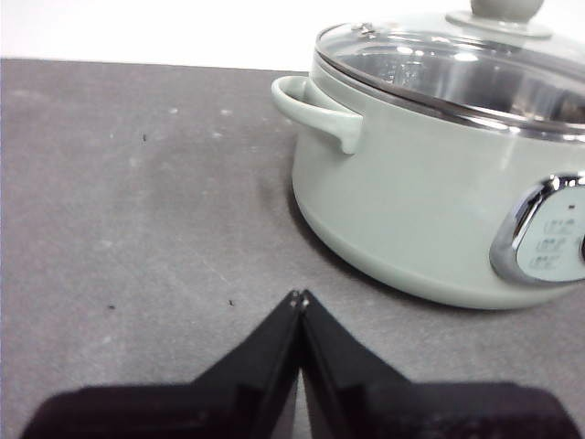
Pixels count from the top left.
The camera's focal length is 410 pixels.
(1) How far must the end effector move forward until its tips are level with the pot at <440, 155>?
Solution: roughly 9.9 cm
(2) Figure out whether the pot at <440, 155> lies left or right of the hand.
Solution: right
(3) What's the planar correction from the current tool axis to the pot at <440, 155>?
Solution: right by 7.3 cm, up by 2.8 cm
